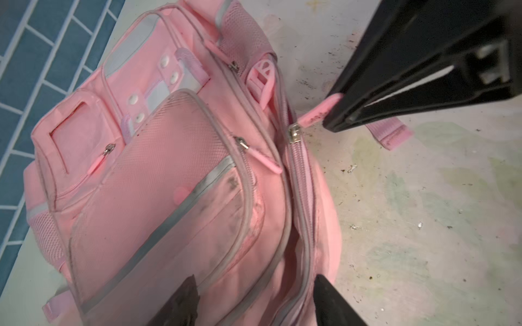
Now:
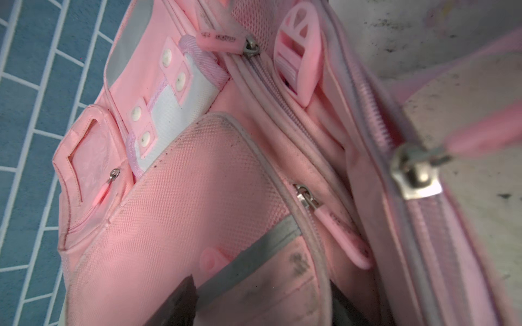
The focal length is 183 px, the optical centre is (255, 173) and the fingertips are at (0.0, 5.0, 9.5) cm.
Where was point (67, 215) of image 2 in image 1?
[52, 184]
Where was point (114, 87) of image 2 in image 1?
[111, 78]
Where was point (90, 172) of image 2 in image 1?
[76, 148]
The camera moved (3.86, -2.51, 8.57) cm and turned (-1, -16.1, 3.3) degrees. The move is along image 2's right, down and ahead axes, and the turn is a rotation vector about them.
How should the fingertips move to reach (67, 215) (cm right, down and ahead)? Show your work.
Same point in image 1: (52, 184)
Lens distortion: small
With the camera's turn undone = (52, 184) rotated by (1, 16.1, -3.3) degrees = (142, 187)
Shift in x = 142 − 67 = 75 px
Pixels from centre = 142 − 255 = -113 px
Depth = (focal length × move right − pixels from centre × move ahead) / shift = (183 × 3.86 − (-113) × 8.57) / 75 = (706.38 − (-968.41)) / 75 = 1674.79 / 75 = 22.3 cm
Right of the camera ≈ -23.0 cm
Down from the camera ≈ 4.7 cm
Offset = (right, down, depth) − fingertips = (-23.0, 4.7, 22.3) − (0.0, 5.0, 9.5) = (-23.0, -0.3, 12.8) cm
Would closing now pinch that exact spot? no
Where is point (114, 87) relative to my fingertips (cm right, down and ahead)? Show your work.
Same point in image 1: (111, 78)
Lens distortion: small
With the camera's turn undone = (111, 78) rotated by (1, 16.1, -3.3) degrees = (176, 95)
Shift in x = 176 − 114 = 62 px
Pixels from centre = 176 − 255 = -79 px
Depth = (focal length × move right − pixels from centre × move ahead) / shift = (183 × 3.86 − (-79) × 8.57) / 62 = (706.38 − (-677.03)) / 62 = 1383.41 / 62 = 22.3 cm
Right of the camera ≈ -17.2 cm
Down from the camera ≈ -9.9 cm
Offset = (right, down, depth) − fingertips = (-17.2, -9.9, 22.3) − (0.0, 5.0, 9.5) = (-17.2, -14.9, 12.8) cm
Would closing now pinch that exact spot? no
